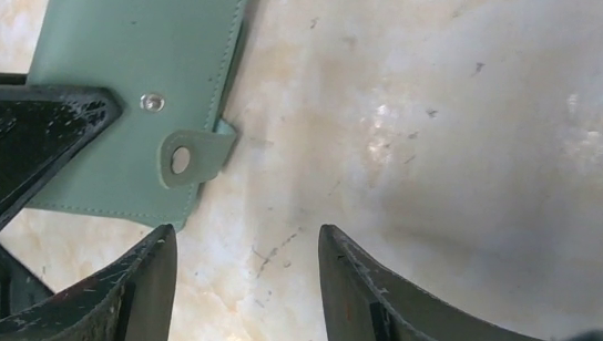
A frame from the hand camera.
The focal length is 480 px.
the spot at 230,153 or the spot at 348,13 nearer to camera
spot at 348,13
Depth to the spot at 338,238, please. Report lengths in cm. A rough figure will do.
13
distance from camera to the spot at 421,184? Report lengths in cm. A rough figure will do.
15
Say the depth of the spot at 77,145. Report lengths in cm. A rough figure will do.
17
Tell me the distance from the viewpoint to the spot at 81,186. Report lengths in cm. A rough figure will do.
18
